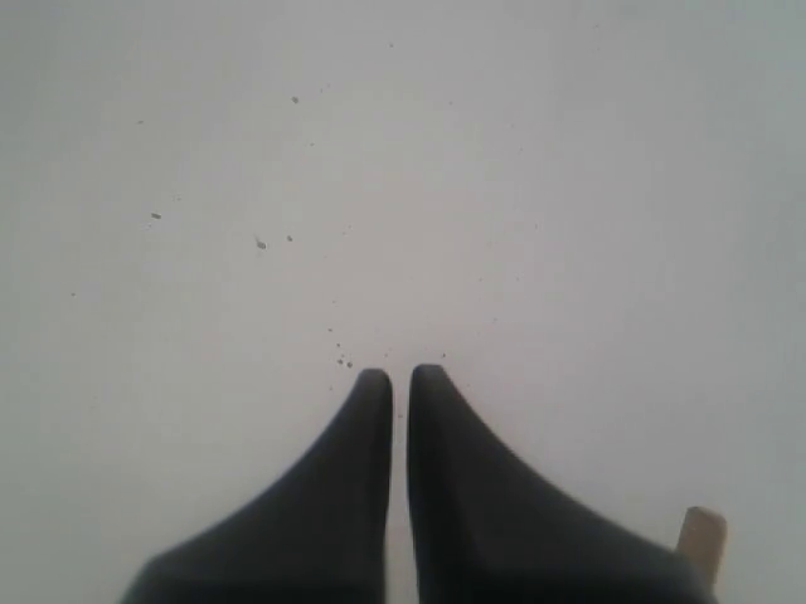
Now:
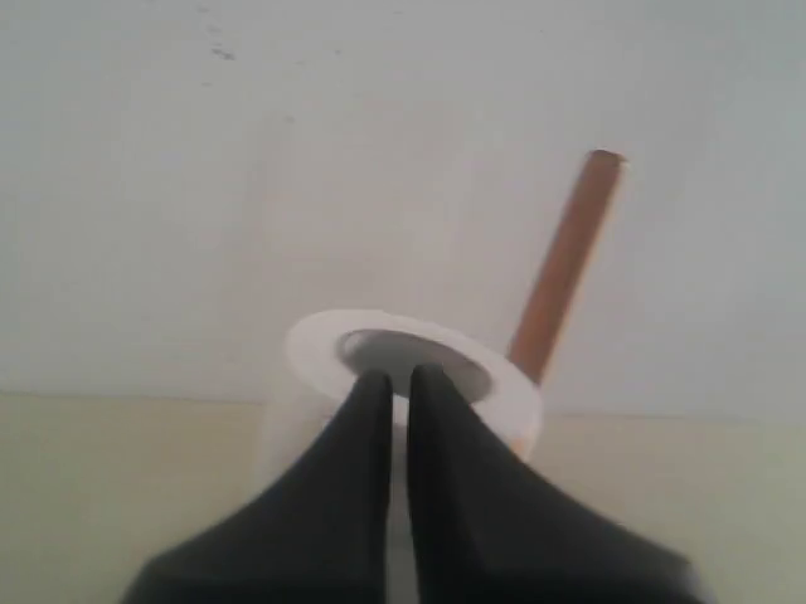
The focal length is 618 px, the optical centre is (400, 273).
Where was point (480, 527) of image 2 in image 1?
on the gripper
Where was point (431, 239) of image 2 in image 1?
hidden
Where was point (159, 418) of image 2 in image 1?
out of view
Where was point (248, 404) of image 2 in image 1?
out of view
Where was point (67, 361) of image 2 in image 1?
out of view
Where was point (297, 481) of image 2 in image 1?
on the gripper
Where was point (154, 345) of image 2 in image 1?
out of view
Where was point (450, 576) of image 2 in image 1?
on the gripper
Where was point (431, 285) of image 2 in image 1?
hidden
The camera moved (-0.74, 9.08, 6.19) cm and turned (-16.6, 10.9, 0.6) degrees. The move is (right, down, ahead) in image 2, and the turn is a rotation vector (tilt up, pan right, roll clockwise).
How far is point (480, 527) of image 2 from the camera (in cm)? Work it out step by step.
Match in image 1: it moves with the camera, so can't triangulate
Depth ≈ 6.3 cm
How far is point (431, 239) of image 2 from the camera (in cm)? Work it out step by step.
Match in image 1: hidden, so can't triangulate
Depth ≈ 62.6 cm
